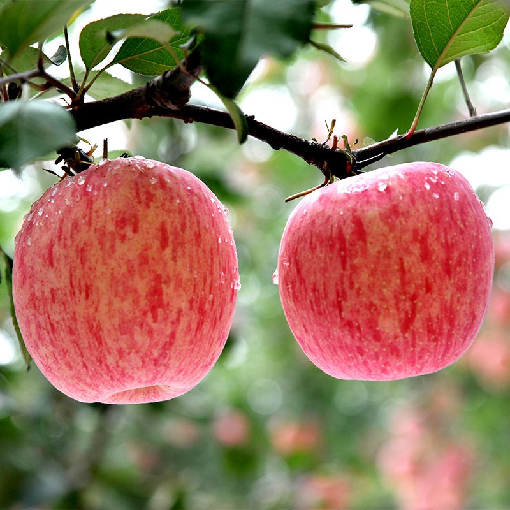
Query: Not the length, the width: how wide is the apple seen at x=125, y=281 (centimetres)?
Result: Just about 8.3 cm.
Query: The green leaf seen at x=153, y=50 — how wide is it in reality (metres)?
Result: That'd be about 0.026 m.
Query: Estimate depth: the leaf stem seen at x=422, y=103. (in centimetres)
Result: Depth: 34.2 cm.
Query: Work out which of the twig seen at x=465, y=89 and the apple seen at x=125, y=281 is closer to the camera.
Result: Pretty sure it's the apple.
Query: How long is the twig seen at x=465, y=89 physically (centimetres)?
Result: I make the twig seen at x=465, y=89 about 2.3 cm.
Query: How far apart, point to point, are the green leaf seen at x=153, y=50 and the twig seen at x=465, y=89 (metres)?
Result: Close to 0.128 m.
